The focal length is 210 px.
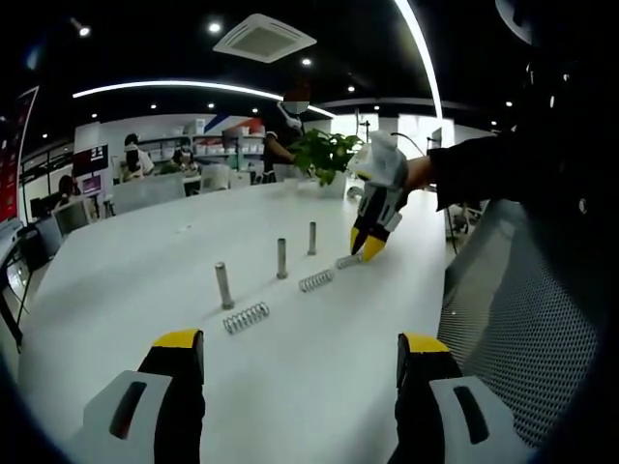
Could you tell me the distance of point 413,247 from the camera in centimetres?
41.2

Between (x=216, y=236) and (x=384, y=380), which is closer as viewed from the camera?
(x=384, y=380)

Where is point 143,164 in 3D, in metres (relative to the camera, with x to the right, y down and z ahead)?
(-2.001, -0.928, 1.797)

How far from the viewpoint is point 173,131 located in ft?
10.66

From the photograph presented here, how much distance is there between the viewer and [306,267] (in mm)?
329

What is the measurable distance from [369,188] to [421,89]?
14.870 feet

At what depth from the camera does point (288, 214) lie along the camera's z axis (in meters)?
0.64

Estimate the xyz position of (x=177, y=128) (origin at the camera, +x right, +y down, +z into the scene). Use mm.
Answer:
(-2777, -2415, 3274)

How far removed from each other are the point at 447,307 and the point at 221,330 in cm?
29.6

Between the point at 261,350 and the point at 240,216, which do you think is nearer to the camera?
the point at 261,350

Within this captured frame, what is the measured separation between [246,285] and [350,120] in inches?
217.56

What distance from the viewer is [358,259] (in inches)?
13.72

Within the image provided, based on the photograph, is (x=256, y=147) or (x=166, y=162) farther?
(x=256, y=147)

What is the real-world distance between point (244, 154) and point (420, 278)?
178.99 inches

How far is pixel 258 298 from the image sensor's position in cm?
24.8

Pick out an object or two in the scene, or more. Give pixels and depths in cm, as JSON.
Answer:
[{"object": "leafy green plant", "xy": [324, 154], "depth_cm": 80.6}, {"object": "curved light strip", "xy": [192, 84], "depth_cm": 216.2}]

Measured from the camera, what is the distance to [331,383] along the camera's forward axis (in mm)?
140

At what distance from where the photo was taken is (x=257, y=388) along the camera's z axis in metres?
0.13
